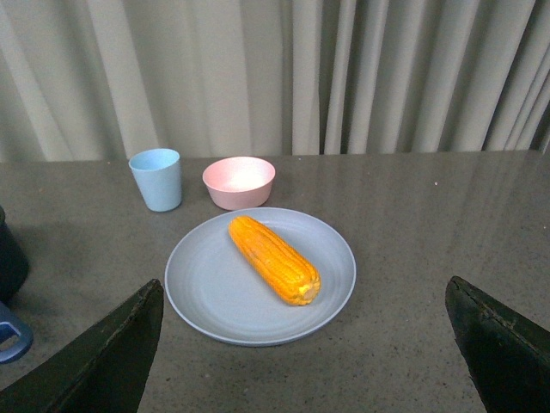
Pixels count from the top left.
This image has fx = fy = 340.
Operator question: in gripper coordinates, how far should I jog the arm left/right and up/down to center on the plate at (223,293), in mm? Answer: left by 68 millimetres, down by 214 millimetres
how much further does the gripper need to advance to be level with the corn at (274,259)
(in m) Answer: approx. 0.232 metres
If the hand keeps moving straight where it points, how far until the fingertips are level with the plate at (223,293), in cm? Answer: approx. 22.0 centimetres
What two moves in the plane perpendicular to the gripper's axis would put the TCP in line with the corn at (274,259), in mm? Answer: left by 9 millimetres, down by 172 millimetres
